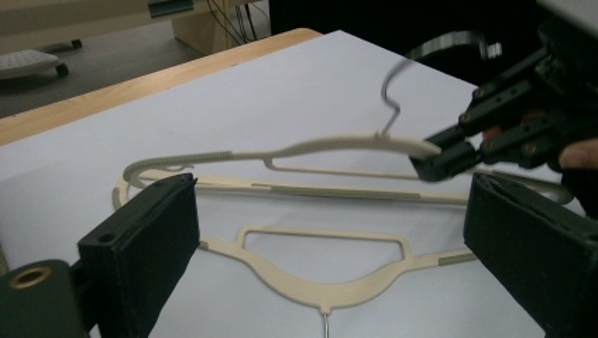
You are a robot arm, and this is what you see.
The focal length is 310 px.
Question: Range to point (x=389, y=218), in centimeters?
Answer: 30.3 centimeters

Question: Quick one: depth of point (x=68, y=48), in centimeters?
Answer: 176.0 centimeters

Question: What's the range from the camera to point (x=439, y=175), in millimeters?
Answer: 217 millimeters

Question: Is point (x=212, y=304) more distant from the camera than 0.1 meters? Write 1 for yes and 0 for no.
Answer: 1

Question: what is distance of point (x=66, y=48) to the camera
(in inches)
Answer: 69.2 inches

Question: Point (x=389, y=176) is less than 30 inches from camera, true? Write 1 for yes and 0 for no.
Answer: 1

